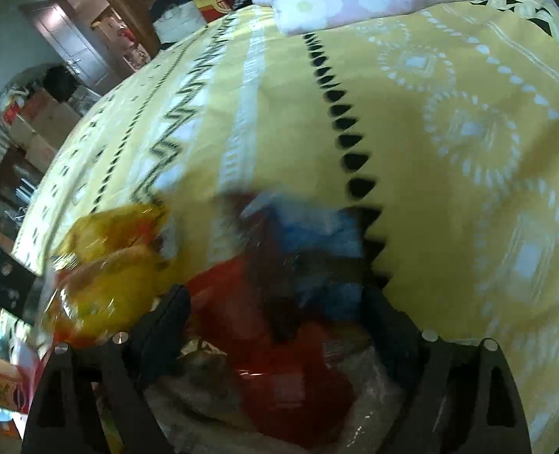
Operator: Give me the range from the camera to pixel (355, 36). Use inches.
Robot: The depth is 8.3 inches.
Operator: How much more distant from the viewpoint is pixel (204, 224) than pixel (468, 185), in inches?
Robot: 2.2 inches farther.
Operator: Is pixel (443, 254) or is pixel (277, 33) the farther one from the camera?
Robot: Farther: pixel (277, 33)
Operator: Out of pixel (302, 196) and pixel (426, 289), which is closer in?
Robot: Pretty sure it's pixel (426, 289).
Operator: Using depth, how far is pixel (443, 254) from pixel (204, 224), in inches?
Robot: approx 5.7 inches
Operator: If you measured straight from pixel (426, 289) to pixel (355, 36) with a ruler, what would you get, in inches?
Robot: ~11.5 inches
